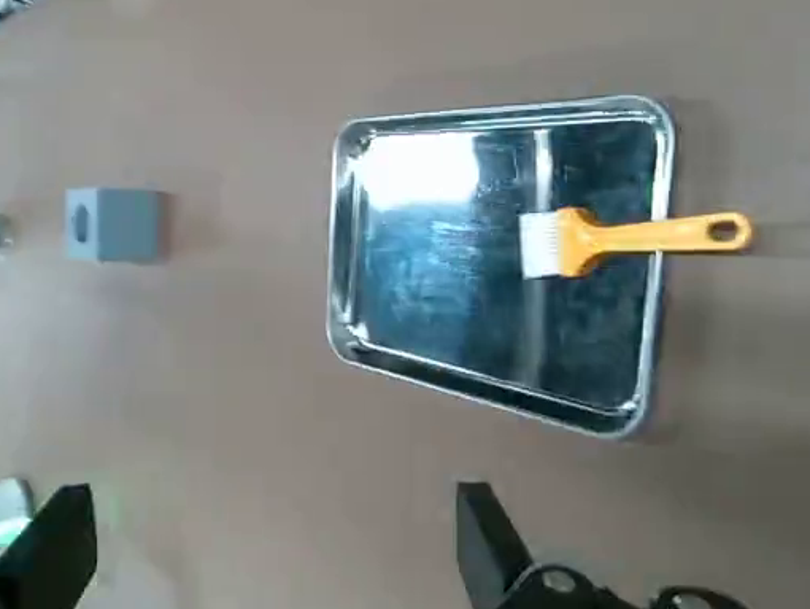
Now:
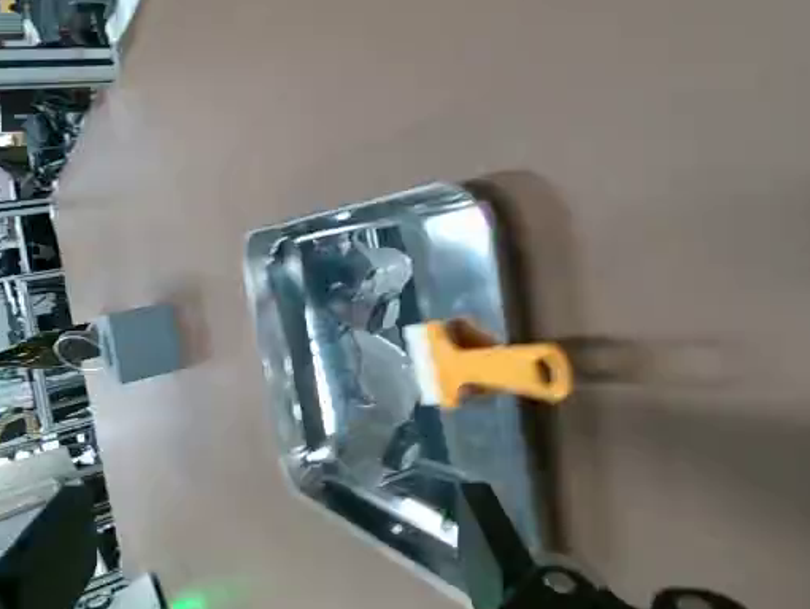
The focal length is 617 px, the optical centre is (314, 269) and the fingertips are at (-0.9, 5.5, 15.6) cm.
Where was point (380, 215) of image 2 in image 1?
[525, 119]
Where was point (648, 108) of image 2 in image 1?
out of view
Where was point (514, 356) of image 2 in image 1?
[675, 225]
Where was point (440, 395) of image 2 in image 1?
[561, 266]
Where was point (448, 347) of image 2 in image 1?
[583, 226]
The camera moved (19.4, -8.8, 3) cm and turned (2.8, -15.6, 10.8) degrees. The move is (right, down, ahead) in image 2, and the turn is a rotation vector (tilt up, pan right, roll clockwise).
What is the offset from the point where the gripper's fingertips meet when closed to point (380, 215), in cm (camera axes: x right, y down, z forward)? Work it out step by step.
Match in image 1: (525, 119)
Lens distortion: small
Without the rotation = (525, 119) rotated by (-2.8, 15.6, -10.8) degrees = (696, 74)
Shift in x = 696 − 380 = 316 px
Pixels from centre = 696 − 314 = 382 px
Depth = (focal length × move right − pixels from centre × move ahead) / shift = (617 × 19.4 − 382 × 3) / 316 = (11969.8 − 1146) / 316 = 10823.8 / 316 = 34.3 cm
Right of the camera = (x − centre x) × depth / focal length = (380 − 314) × 34.3 / 617 = 3.7 cm
Down from the camera = (y − centre y) × depth / focal length = (215 − 269) × 34.3 / 617 = -3.0 cm
Offset = (right, down, depth) − fingertips = (3.7, -3.0, 34.3) − (-0.9, 5.5, 15.6) = (4.6, -8.5, 18.7) cm
Would the fingertips close on that exact spot? no
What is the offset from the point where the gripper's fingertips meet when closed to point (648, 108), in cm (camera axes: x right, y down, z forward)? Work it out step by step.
Match in image 1: out of view, so can't triangulate
Depth ≈ 20.1 cm
Right of the camera = (x − centre x) × depth / focal length = (648 − 314) × 20.1 / 617 = 10.9 cm
Down from the camera = (y − centre y) × depth / focal length = (108 − 269) × 20.1 / 617 = -5.2 cm
Offset = (right, down, depth) − fingertips = (10.9, -5.2, 20.1) − (-0.9, 5.5, 15.6) = (11.8, -10.7, 4.5) cm
Would the fingertips close on that exact spot? no
